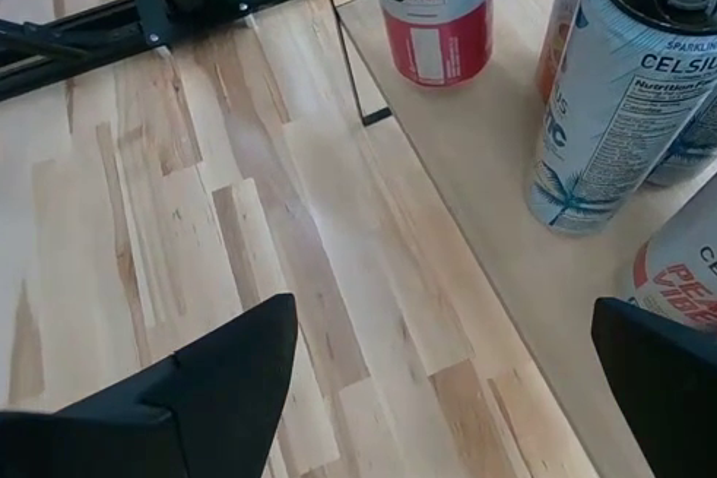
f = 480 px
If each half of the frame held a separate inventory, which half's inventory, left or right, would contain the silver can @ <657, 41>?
right
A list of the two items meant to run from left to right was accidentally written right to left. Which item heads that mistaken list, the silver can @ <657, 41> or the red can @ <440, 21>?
the silver can
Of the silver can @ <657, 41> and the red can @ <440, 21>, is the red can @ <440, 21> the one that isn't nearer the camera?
yes
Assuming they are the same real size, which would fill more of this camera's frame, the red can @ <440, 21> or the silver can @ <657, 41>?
the silver can
